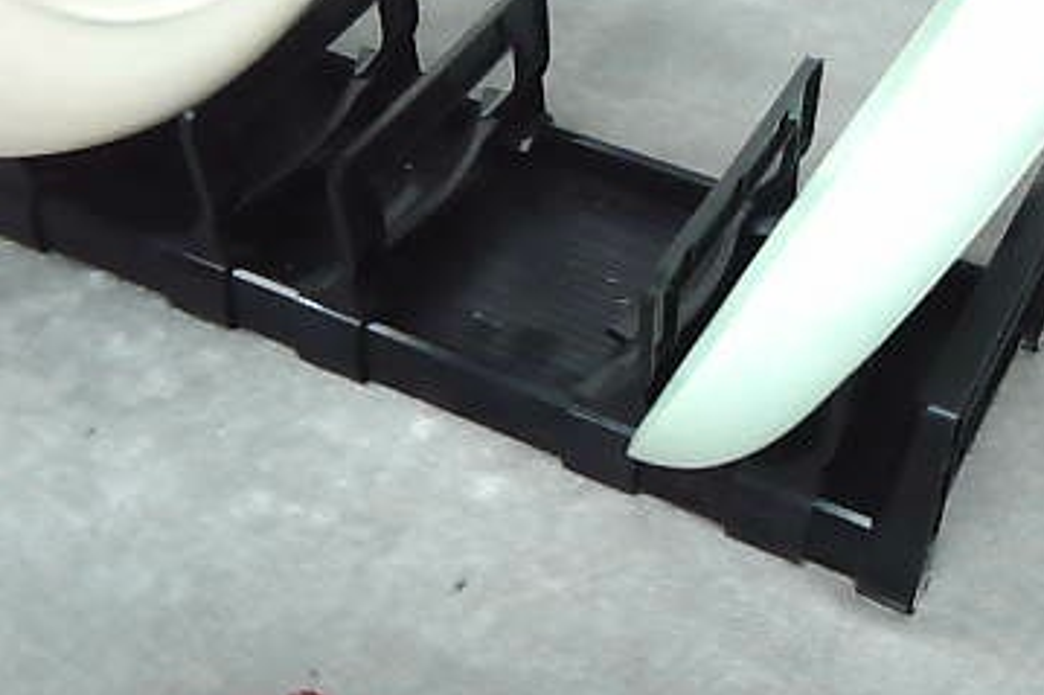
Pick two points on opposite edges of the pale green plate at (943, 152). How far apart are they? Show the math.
Physical size ≈ 3.2 cm
Opposite edges: (872, 88), (1013, 190)
Size in pixels = √((1013 - 872)² + (190 - 88)²) = 174 px
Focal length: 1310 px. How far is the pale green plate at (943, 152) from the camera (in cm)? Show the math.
Depth = focal length · physical size / size in pixels = 1310 · 3.2 / 174 = 24.1 cm
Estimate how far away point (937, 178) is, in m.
0.230
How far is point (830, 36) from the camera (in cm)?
50.1
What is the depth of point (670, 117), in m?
0.471
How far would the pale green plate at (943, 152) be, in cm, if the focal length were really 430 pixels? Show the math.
Depth = focal length · physical size / size in pixels = 430 · 3.2 / 174 = 7.9 cm
